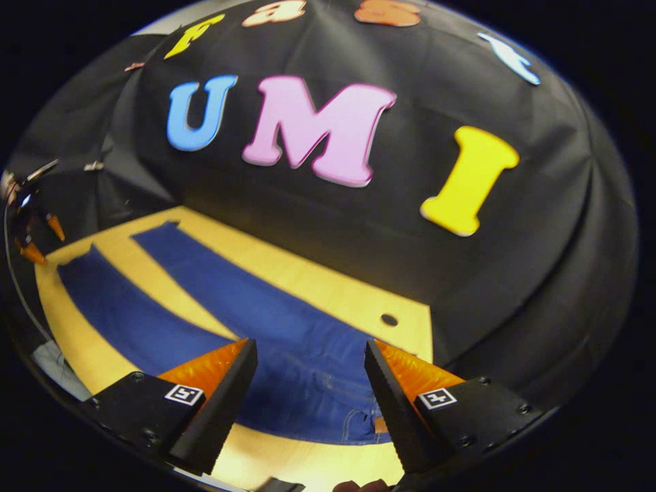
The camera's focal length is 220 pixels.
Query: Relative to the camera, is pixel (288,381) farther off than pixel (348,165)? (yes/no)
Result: no
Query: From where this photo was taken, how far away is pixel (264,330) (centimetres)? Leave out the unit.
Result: 37.0
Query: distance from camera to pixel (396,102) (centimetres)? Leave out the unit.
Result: 40.2
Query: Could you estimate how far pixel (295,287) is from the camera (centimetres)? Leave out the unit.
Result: 54.8
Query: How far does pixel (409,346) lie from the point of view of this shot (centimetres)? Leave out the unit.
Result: 44.1
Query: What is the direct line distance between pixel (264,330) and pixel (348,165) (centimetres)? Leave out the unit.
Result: 46.4
